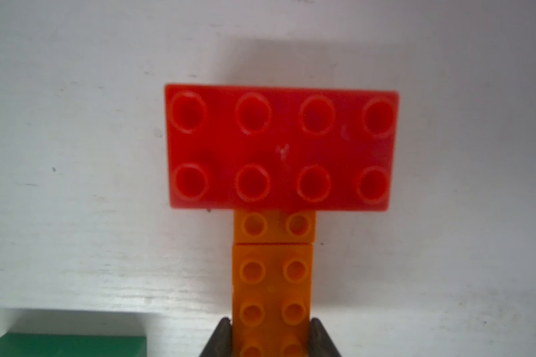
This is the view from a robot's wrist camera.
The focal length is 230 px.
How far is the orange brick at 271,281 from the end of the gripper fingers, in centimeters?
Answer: 2.5
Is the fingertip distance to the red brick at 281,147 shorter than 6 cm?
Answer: Nope
